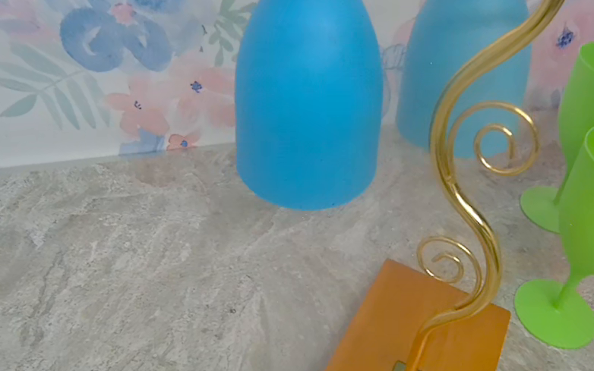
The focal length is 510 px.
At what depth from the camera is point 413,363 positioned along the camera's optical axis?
356mm

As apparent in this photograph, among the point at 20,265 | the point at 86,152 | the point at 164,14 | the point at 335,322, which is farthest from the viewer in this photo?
the point at 86,152

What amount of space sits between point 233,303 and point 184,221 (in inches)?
4.40

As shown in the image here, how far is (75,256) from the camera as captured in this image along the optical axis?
1.598 feet

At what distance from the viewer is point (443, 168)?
0.26 m

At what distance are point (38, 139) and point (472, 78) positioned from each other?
51.1cm

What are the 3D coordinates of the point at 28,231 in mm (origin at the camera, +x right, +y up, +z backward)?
(-253, -45, -509)

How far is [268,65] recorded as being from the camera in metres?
0.24

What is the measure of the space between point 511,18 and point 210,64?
1.211ft

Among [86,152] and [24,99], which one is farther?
[86,152]

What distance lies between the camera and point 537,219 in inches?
21.34

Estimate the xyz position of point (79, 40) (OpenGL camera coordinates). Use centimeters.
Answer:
(-21.4, 13.1, -55.1)

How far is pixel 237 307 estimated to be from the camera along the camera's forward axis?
448mm

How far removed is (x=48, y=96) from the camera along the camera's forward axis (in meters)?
0.57

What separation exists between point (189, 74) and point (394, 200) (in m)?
0.26

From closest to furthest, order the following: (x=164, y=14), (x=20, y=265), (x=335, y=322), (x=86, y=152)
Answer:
(x=335, y=322)
(x=20, y=265)
(x=164, y=14)
(x=86, y=152)

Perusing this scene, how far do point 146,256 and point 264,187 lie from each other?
0.25 meters

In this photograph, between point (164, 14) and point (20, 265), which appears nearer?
point (20, 265)

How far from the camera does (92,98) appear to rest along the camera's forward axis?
0.58m

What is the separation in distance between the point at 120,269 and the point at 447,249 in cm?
31.6

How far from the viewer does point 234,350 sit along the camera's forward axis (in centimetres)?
41.6

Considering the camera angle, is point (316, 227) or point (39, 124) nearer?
point (316, 227)

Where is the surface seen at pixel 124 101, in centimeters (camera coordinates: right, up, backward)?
(-18.7, 8.2, -59.7)
